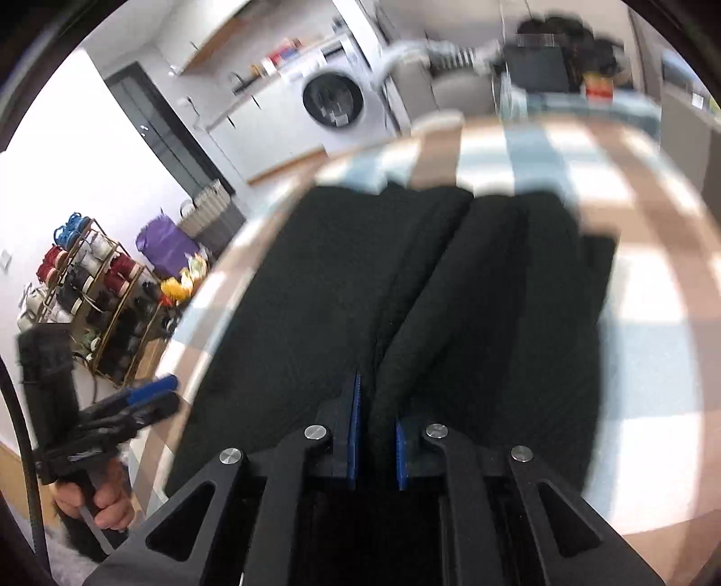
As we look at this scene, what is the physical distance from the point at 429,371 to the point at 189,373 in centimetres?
31.0

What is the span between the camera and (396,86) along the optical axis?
4.094 ft

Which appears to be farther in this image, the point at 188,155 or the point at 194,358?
the point at 188,155

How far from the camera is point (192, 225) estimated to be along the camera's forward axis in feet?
4.508

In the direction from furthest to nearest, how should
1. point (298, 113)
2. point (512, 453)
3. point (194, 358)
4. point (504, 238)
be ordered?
point (298, 113) > point (194, 358) > point (504, 238) > point (512, 453)

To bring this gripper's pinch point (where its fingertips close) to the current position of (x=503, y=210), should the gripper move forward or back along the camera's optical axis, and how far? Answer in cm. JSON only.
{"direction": "forward", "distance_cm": 4.6}

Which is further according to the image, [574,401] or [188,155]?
[188,155]

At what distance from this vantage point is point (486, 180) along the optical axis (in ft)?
0.861

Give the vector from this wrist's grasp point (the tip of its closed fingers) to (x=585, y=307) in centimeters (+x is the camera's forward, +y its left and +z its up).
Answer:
(0.1, -12.7, 3.8)

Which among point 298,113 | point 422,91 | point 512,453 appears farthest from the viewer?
point 298,113

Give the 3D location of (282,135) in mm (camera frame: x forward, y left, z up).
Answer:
(2074, 825, 1604)

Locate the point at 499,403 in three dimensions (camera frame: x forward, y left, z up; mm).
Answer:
(117, -61, -44)

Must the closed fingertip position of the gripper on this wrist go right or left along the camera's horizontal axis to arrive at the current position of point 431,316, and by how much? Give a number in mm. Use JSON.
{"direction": "right", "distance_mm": 29}

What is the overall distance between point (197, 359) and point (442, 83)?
1.712 meters

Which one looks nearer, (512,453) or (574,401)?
(512,453)

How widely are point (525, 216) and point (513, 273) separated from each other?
0.064 m

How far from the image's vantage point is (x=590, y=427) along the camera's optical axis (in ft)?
0.311

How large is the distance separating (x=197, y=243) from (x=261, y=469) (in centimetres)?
182.9

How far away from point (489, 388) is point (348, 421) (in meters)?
0.077

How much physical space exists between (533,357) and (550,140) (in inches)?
13.18

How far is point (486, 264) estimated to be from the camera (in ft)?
0.504

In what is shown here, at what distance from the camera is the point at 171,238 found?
1276 mm

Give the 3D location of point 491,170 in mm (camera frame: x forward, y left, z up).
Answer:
(270, -139, 163)

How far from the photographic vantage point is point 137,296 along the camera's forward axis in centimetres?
121.1

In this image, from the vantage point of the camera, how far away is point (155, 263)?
4.065 feet

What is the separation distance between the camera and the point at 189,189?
86.57 inches

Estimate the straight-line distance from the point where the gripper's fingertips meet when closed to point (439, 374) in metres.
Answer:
0.033
